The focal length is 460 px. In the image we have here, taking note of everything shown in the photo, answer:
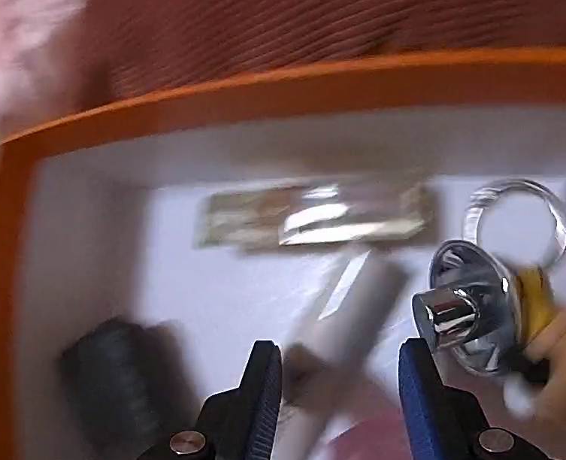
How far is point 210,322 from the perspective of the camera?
0.161m

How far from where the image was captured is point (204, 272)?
0.165 m

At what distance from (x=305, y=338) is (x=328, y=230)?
3.4cm

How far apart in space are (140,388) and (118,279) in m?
0.051

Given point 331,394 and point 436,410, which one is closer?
point 436,410

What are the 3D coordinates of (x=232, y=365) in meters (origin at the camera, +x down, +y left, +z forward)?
(0.047, 0.018, 0.154)

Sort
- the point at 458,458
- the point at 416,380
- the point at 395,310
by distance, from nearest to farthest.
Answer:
the point at 458,458 → the point at 416,380 → the point at 395,310

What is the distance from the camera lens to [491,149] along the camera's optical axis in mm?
108

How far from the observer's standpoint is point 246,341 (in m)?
0.152

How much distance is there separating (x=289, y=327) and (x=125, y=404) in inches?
2.79

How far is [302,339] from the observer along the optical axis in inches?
5.47

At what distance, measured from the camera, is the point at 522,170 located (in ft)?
0.372

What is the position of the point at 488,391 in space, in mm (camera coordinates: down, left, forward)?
(46, -56, 114)

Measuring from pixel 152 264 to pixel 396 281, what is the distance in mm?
97

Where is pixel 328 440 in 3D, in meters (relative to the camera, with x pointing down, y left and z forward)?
(0.067, -0.013, 0.136)

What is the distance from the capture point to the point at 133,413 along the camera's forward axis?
0.155m

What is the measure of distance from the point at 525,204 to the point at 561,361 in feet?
0.149

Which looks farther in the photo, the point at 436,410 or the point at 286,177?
the point at 286,177

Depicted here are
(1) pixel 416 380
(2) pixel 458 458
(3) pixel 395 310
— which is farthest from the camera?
(3) pixel 395 310

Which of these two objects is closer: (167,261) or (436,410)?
(436,410)

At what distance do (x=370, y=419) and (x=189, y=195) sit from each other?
0.103 metres

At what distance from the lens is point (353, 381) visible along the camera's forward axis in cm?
13.5

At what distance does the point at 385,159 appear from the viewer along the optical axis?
127mm
